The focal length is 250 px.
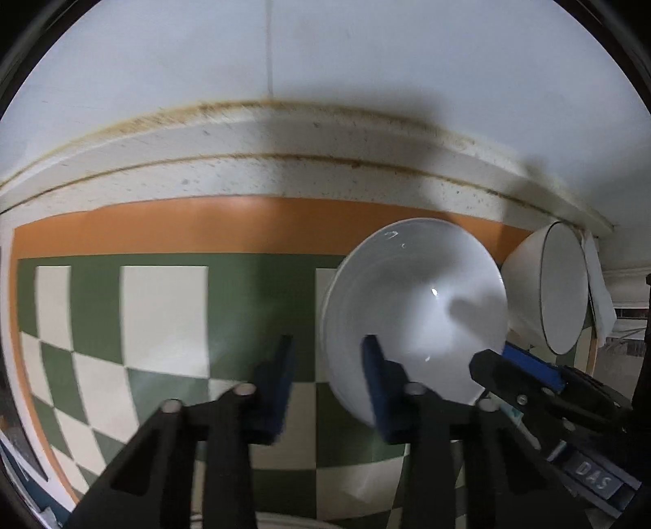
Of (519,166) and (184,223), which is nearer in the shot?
(184,223)

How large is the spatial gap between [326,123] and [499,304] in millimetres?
179

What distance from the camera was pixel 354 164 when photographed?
7.16 inches

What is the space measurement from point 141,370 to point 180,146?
7.35 inches

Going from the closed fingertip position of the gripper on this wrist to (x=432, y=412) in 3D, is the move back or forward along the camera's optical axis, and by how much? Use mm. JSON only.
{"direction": "back", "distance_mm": 66}

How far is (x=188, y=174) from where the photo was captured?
0.164 metres

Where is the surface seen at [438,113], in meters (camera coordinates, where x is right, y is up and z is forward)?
(0.088, 0.127, 0.152)

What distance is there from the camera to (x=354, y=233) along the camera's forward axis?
17.8 centimetres

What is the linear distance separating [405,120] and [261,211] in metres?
0.134

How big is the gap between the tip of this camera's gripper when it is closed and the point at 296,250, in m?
0.069

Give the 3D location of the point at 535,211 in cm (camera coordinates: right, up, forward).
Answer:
(25.1, 7.6, 21.4)

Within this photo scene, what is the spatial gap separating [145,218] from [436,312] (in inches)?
9.20

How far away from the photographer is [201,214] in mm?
165

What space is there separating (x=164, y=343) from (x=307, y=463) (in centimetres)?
14.9

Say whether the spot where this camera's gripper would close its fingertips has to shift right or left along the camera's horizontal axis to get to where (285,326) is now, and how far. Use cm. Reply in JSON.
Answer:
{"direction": "left", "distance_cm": 2.8}

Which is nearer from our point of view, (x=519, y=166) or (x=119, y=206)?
(x=119, y=206)

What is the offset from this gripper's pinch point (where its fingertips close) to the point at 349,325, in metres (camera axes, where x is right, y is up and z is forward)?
(0.015, 0.002, 0.026)

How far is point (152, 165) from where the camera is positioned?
160mm

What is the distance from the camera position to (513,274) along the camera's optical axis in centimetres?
17.1

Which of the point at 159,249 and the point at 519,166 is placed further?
the point at 519,166

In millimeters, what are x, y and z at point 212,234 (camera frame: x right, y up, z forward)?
(-83, 28, 165)

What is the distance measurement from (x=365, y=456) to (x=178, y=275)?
0.210 m

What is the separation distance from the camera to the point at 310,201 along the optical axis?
176mm

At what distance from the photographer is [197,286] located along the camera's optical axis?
0.161 meters

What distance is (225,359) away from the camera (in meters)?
0.161
